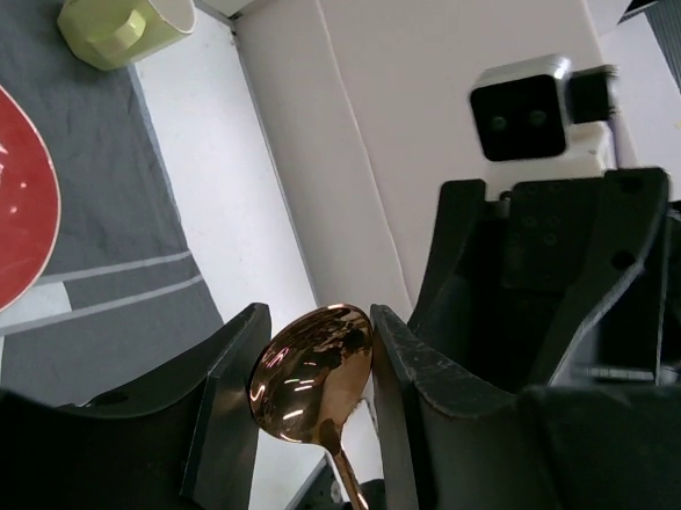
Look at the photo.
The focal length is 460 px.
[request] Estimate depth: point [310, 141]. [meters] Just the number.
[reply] 0.815
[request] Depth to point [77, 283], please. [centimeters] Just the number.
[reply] 37.0
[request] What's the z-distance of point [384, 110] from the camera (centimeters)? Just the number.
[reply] 76.8
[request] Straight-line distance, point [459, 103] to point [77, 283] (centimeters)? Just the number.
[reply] 60.4
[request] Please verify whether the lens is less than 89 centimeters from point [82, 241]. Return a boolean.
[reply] True
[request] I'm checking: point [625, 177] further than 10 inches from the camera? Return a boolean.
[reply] False
